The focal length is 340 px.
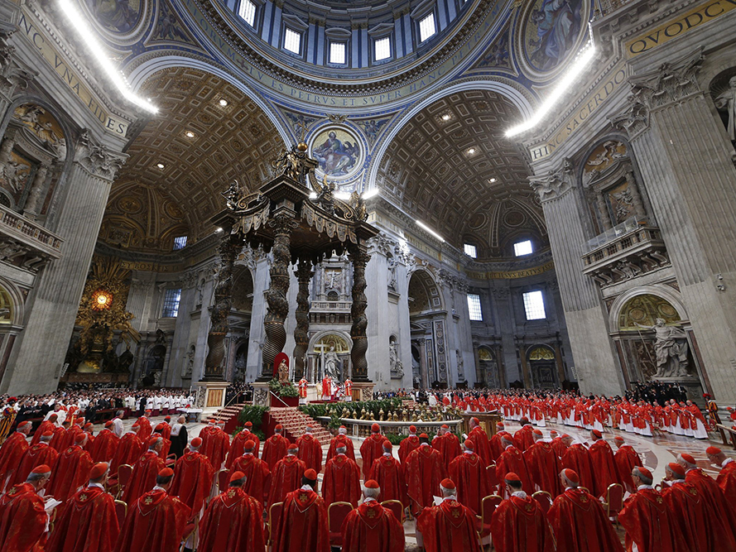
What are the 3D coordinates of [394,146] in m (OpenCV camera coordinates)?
(1.56, -7.92, 20.71)

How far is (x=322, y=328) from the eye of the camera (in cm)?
1760

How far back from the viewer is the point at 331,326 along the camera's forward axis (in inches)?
696

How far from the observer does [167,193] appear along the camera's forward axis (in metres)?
23.4

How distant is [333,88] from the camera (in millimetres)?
20709

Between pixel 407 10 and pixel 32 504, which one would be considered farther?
pixel 407 10

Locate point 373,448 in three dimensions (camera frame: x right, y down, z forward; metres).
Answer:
(0.07, 2.31, 4.54)

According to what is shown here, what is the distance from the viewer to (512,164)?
22612 millimetres

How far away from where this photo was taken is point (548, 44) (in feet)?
48.5

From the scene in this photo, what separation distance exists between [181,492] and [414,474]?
2.46 m

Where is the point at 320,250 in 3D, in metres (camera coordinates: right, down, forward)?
(-1.51, -0.80, 10.58)

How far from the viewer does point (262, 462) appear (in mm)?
3666

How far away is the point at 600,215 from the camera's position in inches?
505

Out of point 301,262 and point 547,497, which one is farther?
point 301,262

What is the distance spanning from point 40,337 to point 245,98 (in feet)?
47.6

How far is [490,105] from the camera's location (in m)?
18.6

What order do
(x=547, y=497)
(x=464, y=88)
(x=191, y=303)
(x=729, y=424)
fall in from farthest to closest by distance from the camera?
(x=191, y=303), (x=464, y=88), (x=729, y=424), (x=547, y=497)

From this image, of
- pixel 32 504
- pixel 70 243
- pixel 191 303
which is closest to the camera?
pixel 32 504

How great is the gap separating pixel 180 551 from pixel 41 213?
12434 millimetres

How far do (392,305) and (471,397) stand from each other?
6.39 metres

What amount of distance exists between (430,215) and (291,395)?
19.6m

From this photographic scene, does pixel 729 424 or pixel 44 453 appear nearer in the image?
pixel 44 453

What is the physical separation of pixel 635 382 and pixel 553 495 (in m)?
9.58
